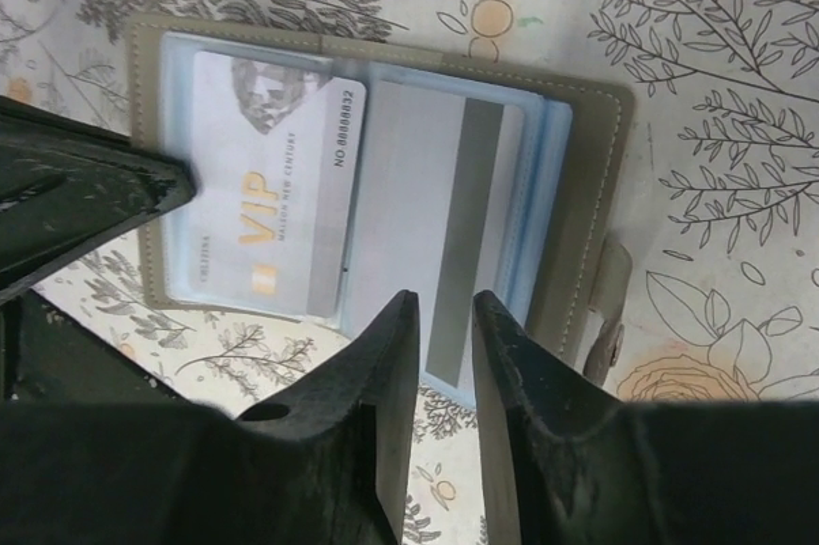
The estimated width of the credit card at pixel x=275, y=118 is 5.2 cm.
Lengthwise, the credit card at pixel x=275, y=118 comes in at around 8.4 cm.
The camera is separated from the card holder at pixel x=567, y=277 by 17.4 cm.
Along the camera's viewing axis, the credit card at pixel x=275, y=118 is 18.5 cm out.
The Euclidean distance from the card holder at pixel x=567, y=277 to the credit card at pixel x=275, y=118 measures 10.3 cm.
